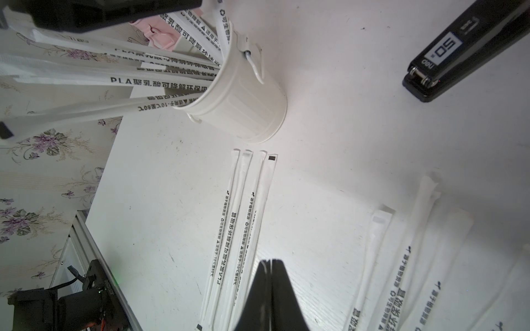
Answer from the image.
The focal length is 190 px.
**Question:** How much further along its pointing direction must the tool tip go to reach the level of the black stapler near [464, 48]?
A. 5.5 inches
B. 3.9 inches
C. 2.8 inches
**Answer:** B

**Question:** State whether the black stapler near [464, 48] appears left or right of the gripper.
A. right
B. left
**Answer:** A

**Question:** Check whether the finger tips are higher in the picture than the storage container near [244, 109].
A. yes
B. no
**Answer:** B

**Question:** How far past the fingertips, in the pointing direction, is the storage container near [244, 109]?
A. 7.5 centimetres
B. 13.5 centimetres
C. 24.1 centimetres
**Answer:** B

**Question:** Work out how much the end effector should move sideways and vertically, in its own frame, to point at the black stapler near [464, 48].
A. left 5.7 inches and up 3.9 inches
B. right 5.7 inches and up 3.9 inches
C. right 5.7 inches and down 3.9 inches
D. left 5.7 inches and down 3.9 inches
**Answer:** B

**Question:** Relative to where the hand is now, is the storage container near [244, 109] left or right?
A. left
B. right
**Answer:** A

